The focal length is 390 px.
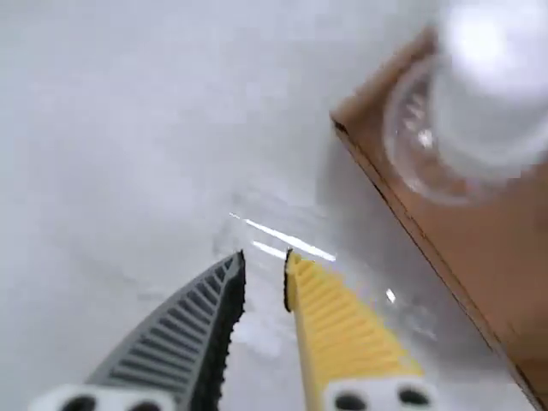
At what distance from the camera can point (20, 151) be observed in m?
0.25

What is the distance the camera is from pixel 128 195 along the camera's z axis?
235 mm

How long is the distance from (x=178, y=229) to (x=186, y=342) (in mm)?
144

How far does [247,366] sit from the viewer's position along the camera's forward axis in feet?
0.76

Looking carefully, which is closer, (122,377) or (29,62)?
(122,377)

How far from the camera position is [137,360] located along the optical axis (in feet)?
0.28

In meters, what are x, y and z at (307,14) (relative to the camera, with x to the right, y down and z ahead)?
(0.016, -0.098, 0.196)

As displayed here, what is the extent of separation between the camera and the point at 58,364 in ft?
0.87

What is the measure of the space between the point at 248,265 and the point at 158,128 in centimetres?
9.5

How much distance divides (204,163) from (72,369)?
0.561 ft

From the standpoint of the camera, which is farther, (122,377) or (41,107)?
(41,107)

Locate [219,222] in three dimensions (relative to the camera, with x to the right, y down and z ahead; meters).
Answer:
(-0.032, 0.009, 0.223)

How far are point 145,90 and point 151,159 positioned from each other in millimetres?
40

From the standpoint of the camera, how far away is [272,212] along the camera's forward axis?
215mm

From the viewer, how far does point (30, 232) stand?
25.5 cm

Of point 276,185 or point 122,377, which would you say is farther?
point 276,185

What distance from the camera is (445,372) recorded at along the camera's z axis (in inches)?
8.07

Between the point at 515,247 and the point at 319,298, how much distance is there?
0.13m

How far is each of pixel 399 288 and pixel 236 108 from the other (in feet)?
0.43

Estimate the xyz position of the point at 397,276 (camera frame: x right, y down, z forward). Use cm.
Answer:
(6.5, 3.7, 20.4)

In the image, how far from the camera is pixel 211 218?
0.22 m
